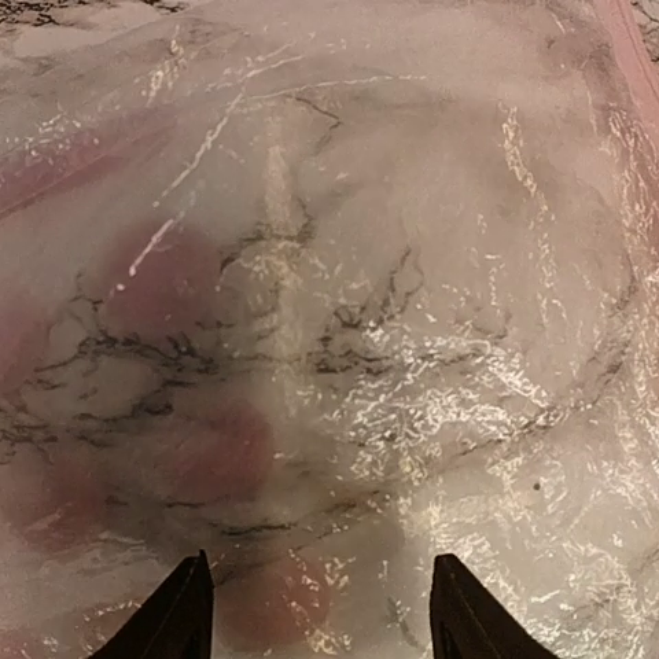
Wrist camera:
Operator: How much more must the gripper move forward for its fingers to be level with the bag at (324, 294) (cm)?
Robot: roughly 3.5 cm
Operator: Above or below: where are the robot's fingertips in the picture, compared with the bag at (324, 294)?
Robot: below
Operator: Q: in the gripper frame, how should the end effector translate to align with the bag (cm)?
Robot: 0.1 cm to the right, 5.3 cm up
